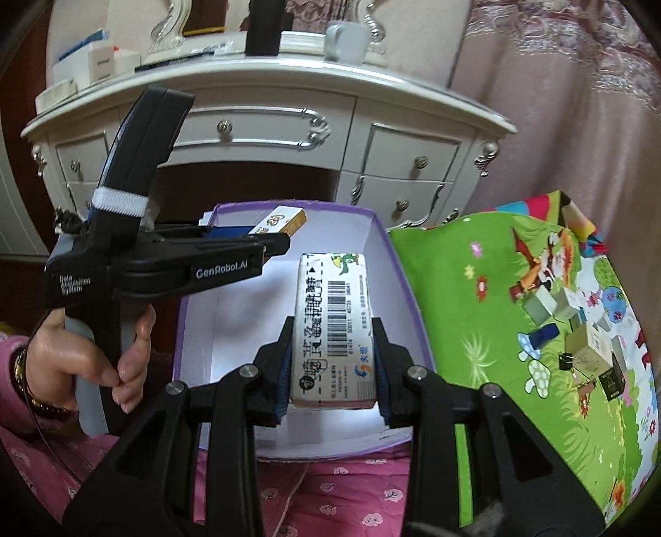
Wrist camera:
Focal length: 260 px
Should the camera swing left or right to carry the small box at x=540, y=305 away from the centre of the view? left
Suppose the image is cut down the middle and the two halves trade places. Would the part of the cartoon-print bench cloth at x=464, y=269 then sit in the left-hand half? yes
